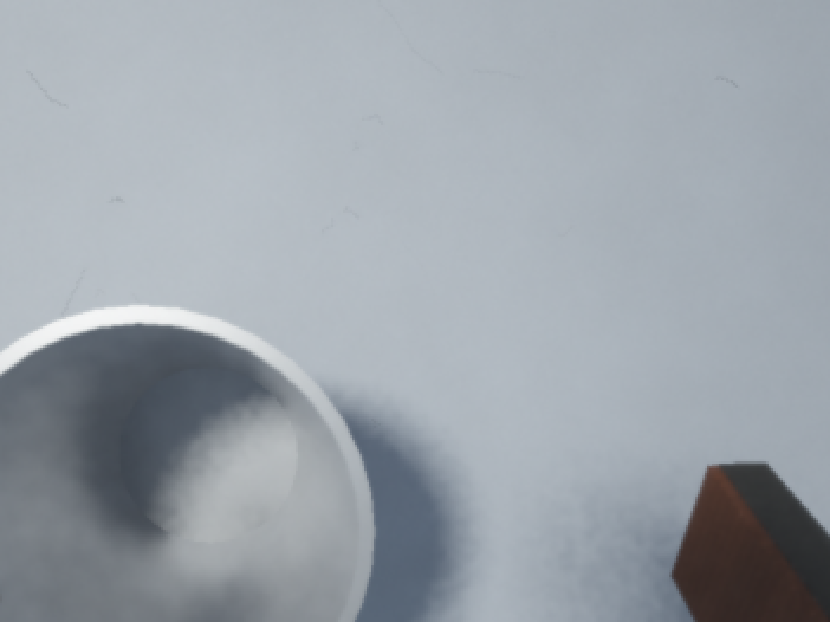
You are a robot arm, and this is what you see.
Question: How far does the hand need to go straight ahead to be even with the cup? A rough figure will do. Spell it out.
Answer: Nine centimetres.

Question: Lateral offset direction of the spot at (240, 507) relative to the TCP: left or right?
Answer: Left.

Question: What forward advance puts the fingertips level with the spot at (774, 162)? A rough figure will do. Spell it out.
Answer: Fifteen centimetres.

Question: tcp to the spot at (240, 507) along the approach axis, how far
A rough figure will do. Spell it out.
Answer: Ten centimetres.

